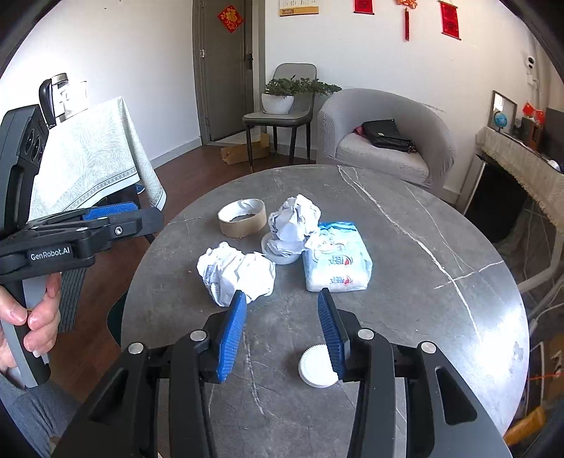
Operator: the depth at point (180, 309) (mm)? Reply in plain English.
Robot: I'd say 164mm.
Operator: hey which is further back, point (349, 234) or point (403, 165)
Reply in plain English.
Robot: Point (403, 165) is more distant.
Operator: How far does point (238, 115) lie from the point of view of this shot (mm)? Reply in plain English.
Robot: Roughly 2386mm from the viewpoint.
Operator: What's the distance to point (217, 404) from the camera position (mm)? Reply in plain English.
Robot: 108mm from the camera.
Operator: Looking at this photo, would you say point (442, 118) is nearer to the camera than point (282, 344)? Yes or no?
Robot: no
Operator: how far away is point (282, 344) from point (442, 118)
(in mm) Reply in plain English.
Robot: 1662mm or so.
